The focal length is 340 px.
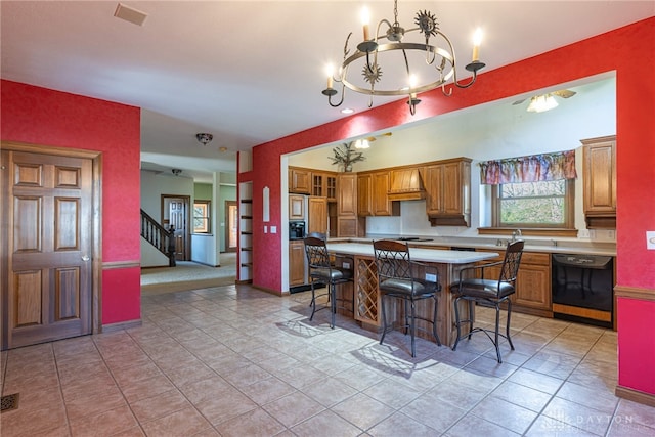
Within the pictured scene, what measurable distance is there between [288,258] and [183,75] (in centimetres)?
336

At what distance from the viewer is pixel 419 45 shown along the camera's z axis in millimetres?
1823

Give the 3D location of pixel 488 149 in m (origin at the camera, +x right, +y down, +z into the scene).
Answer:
(2.59, -1.10, 5.42)

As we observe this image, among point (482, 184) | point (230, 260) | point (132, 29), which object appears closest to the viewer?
point (132, 29)

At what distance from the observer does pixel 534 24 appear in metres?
2.38

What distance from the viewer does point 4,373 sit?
9.32 feet

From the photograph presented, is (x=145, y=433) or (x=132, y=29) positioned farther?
(x=132, y=29)

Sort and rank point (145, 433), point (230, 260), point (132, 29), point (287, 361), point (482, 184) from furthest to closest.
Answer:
point (230, 260) > point (482, 184) > point (287, 361) > point (132, 29) > point (145, 433)

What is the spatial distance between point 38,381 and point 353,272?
10.1 ft

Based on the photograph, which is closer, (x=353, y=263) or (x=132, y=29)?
(x=132, y=29)

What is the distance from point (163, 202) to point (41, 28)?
8353mm

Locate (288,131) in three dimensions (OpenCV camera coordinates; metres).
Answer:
(-0.62, -1.37, 5.30)

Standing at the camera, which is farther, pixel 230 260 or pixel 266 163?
pixel 230 260

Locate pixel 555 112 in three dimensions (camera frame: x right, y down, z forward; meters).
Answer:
(3.18, -1.48, 4.70)

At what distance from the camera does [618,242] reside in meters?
2.45

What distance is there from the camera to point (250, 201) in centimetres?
686

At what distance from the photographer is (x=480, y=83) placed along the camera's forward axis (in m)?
3.17

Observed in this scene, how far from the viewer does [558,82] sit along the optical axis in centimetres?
271

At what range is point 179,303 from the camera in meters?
5.21

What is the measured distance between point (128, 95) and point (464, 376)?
4.34 metres

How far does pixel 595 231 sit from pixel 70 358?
6.14 meters

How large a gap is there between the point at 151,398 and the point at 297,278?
12.0 feet

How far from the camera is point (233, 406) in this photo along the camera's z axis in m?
2.32
